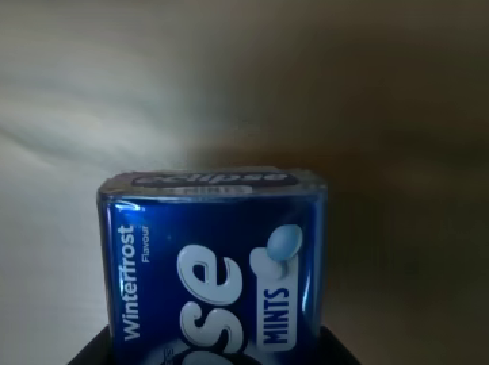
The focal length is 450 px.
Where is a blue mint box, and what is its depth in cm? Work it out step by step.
Position in the image: (213, 296)
Opposite edges: (107, 298), (320, 298)
Span in the image = 320 − 107 = 213 px
True span ≈ 3.6 cm
Distance from the camera = focal length × true span ÷ span in the image = 450 × 3.6 ÷ 213 = 7.6 cm
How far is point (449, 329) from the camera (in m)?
0.16
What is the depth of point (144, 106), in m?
0.15
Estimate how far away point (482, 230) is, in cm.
15.7
